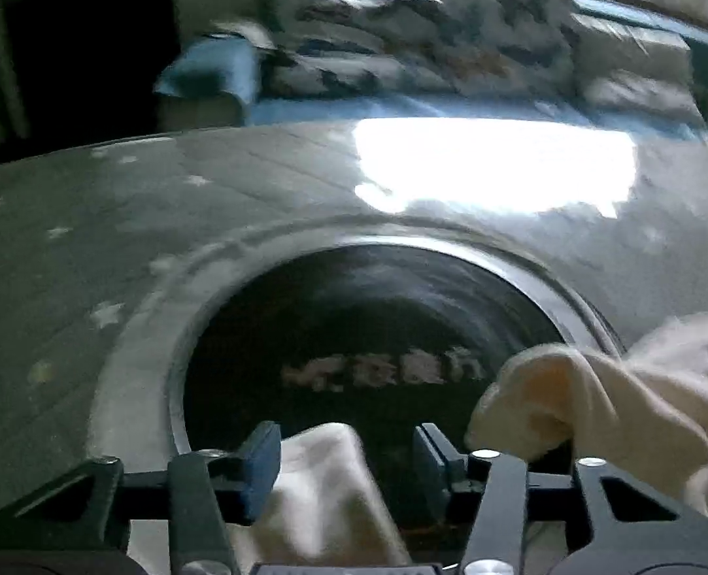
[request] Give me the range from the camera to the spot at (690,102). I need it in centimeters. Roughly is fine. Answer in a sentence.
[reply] The estimated depth of the spot at (690,102) from the camera is 154 cm.
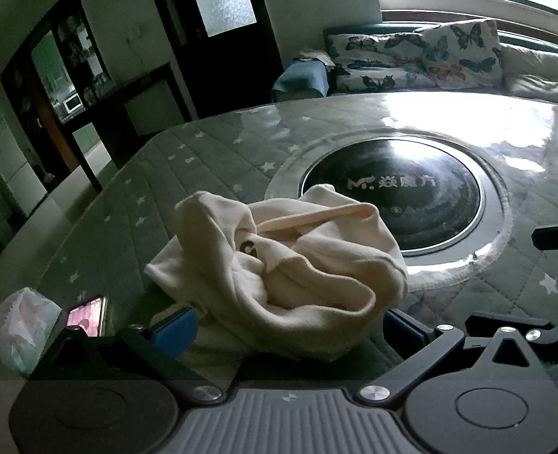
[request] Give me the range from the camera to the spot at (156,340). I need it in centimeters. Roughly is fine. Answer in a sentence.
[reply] The estimated depth of the spot at (156,340) from the camera is 10 cm.
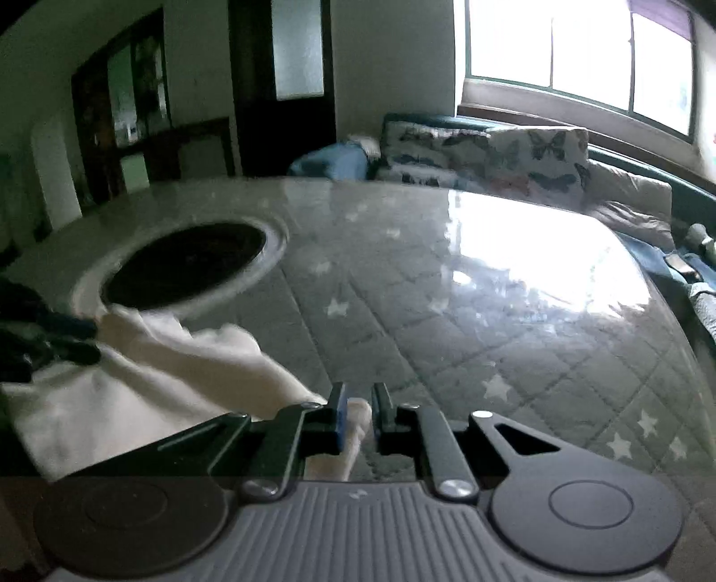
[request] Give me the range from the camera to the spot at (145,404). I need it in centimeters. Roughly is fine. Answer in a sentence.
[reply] The estimated depth of the spot at (145,404) from the camera is 17 cm.
